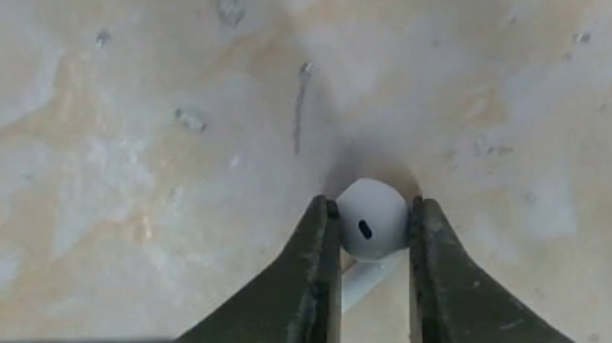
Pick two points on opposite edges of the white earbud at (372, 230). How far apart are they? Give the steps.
True size ≈ 1.6 cm
Endpoints: (372, 180), (372, 259)
Size in pixels = 259 - 180 = 79 px
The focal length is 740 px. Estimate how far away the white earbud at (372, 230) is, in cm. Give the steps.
Distance from the camera = focal length * true size / size in pixels = 740 * 1.6 / 79 = 15.0 cm
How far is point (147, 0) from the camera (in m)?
0.138
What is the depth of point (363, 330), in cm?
16.3
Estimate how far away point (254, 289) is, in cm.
9.8
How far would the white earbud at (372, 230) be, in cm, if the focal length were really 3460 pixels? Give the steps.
Distance from the camera = focal length * true size / size in pixels = 3460 * 1.6 / 79 = 70.1 cm
